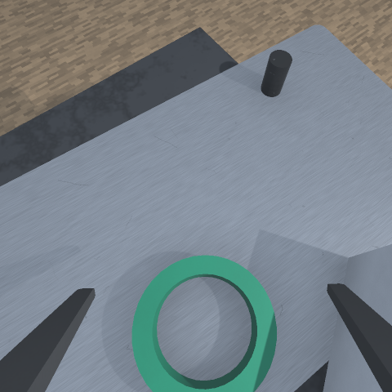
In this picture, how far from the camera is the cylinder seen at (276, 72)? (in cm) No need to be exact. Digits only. 28
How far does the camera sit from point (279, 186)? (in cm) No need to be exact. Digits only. 27
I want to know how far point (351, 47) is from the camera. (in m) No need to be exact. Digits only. 1.18
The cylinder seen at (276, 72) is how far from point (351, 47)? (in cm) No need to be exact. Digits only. 118
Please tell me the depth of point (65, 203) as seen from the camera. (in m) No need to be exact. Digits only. 0.27
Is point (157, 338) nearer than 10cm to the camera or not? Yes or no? No
